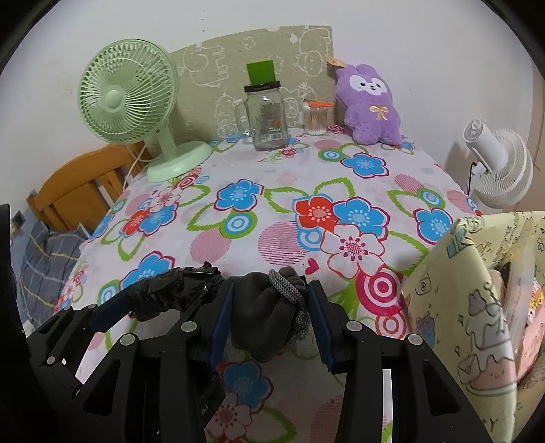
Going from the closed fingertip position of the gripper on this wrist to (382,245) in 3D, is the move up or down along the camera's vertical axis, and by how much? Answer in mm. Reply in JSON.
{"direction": "up", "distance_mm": 24}

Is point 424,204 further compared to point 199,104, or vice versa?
point 199,104

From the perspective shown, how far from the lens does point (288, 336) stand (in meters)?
0.111

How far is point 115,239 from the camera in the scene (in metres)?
0.286

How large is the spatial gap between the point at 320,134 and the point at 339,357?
47.4 cm

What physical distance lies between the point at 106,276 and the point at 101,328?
175mm

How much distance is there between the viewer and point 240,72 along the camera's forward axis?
39.5cm

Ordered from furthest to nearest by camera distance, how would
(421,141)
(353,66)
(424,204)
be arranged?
(421,141)
(353,66)
(424,204)

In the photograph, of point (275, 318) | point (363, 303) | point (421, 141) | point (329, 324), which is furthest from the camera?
point (421, 141)

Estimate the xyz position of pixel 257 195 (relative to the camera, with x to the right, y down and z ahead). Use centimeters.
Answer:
(-2.0, -5.5, 29.9)

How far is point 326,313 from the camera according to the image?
85 mm

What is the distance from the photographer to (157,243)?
0.857 ft

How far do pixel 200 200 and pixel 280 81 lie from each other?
0.361 metres

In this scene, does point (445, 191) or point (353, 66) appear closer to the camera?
point (445, 191)

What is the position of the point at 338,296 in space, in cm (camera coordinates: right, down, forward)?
(6.0, 5.6, 17.4)

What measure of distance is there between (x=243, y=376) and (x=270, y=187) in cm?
25.0

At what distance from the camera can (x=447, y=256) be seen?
0.090 m

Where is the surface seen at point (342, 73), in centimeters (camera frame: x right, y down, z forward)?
(16.4, -36.3, 35.4)

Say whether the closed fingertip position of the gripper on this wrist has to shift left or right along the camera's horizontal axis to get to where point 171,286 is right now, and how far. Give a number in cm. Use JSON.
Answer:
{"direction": "left", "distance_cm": 7.1}

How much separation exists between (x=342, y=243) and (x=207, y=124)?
47.8 cm

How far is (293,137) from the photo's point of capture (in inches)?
17.36

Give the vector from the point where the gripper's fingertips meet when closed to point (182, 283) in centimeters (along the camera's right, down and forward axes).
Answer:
(-6.4, -0.2, 0.7)

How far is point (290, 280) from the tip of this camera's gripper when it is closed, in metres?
0.014

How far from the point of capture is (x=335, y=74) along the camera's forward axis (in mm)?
390

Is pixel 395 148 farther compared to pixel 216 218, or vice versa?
pixel 395 148

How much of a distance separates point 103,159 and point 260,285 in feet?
2.292

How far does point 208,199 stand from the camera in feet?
1.032
